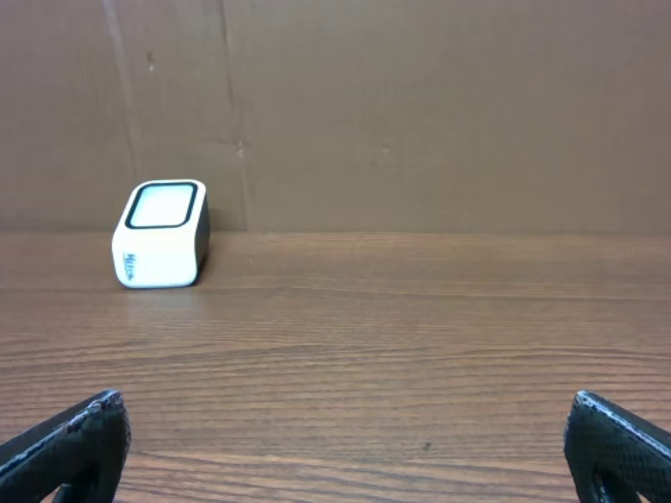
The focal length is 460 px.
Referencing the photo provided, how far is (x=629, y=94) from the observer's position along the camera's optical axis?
52.2cm

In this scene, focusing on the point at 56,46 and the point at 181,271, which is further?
the point at 56,46

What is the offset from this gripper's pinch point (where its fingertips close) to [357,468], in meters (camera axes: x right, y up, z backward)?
(0.012, -0.106, -0.197)

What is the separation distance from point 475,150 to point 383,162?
0.117 m

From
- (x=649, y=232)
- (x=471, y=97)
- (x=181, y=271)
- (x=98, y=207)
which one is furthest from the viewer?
(x=98, y=207)

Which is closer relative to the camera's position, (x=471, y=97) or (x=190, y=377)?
(x=190, y=377)

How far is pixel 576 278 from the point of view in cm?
50.2

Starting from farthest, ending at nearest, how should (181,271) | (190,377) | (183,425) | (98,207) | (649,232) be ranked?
(98,207)
(649,232)
(181,271)
(190,377)
(183,425)

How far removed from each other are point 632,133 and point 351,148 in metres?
0.344

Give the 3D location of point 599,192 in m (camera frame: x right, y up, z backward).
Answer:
(0.341, 0.077, -0.577)

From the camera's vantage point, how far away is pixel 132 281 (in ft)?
1.643

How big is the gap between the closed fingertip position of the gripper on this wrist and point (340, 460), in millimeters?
227

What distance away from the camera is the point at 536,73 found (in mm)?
522

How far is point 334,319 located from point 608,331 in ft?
0.839

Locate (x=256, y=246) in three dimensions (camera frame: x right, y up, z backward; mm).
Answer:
(-103, 7, -599)

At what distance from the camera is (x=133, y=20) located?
1.770ft

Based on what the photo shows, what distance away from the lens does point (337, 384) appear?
1.187ft

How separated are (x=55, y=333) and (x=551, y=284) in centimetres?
51.1

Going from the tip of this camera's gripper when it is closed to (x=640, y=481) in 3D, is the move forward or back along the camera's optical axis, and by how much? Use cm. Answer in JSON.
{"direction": "back", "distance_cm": 2.4}

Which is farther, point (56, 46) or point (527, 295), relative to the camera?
point (56, 46)

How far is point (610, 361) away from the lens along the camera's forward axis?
0.375 meters

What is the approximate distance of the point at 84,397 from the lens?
0.358 metres

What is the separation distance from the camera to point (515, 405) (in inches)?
13.19

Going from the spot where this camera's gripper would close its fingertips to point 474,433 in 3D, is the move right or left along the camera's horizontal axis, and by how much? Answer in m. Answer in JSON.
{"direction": "right", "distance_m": 0.095}

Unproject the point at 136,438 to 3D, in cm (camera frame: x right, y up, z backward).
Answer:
(-14.0, -13.1, -32.0)

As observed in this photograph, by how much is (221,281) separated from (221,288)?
0.60 inches

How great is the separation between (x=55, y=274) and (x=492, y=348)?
1.644 ft
